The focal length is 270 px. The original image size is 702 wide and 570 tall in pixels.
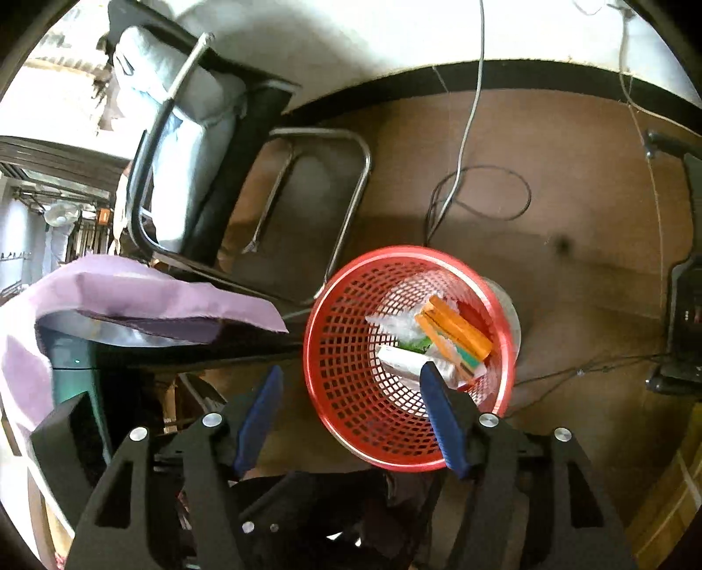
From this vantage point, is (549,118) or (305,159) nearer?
(549,118)

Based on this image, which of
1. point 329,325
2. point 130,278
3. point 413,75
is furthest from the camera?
point 413,75

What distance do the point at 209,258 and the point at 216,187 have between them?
14.6cm

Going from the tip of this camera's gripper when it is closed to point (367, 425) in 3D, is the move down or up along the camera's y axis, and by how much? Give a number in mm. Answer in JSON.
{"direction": "down", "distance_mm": 103}

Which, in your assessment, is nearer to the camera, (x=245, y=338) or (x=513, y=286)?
(x=245, y=338)

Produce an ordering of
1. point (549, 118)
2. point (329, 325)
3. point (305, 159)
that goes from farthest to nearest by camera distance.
1. point (305, 159)
2. point (549, 118)
3. point (329, 325)

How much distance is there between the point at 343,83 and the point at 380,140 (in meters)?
0.241

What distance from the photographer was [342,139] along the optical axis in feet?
2.772

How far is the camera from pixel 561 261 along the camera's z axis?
0.454 metres

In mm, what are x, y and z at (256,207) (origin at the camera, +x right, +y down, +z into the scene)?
(-428, -410, 1105)

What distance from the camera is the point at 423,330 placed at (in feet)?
1.042

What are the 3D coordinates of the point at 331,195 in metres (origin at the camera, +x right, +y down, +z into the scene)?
(-0.069, -0.347, 0.853)

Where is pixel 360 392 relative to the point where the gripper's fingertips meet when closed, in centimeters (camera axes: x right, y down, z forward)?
(0.9, 7.6, 18.5)

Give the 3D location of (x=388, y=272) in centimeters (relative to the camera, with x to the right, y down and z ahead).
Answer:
(3.7, -2.7, 27.4)

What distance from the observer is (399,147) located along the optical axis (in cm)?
70.8

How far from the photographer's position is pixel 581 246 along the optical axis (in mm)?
425

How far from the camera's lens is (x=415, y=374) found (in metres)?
0.306

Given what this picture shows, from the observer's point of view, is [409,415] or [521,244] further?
[521,244]

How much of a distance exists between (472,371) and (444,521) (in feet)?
2.010

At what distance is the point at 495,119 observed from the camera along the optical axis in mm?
536

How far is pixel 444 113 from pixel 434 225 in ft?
1.207

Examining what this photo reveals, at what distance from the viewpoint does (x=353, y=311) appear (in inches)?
12.35

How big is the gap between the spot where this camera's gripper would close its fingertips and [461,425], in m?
0.063

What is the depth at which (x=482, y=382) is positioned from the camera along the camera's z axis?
29.0 cm

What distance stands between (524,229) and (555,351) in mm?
280

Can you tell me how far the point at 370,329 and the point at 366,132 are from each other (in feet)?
2.441

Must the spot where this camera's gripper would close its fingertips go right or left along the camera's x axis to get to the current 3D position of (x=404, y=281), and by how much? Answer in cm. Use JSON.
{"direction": "right", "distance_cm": 5.8}
